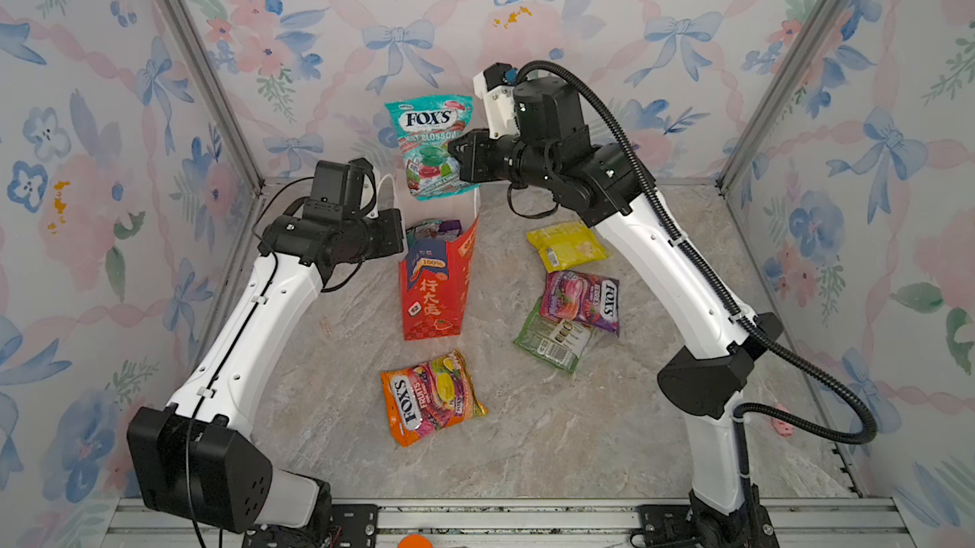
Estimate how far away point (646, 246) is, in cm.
50.1
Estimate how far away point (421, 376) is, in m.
0.879
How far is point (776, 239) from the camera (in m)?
1.087
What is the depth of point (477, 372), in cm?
92.3
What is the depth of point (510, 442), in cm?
84.0
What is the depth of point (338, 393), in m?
0.897
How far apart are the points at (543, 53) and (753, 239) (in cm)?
67.3
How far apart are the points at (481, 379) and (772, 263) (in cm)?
70.8
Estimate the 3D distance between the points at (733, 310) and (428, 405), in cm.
53.2
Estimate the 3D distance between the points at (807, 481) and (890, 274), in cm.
36.2
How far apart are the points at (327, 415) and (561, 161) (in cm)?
62.9
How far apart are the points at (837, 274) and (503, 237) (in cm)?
63.9
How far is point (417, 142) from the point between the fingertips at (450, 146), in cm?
6.0
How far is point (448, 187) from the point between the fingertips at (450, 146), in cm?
7.0
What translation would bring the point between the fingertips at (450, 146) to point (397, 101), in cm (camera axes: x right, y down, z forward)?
-8.0, -7.3, 2.8
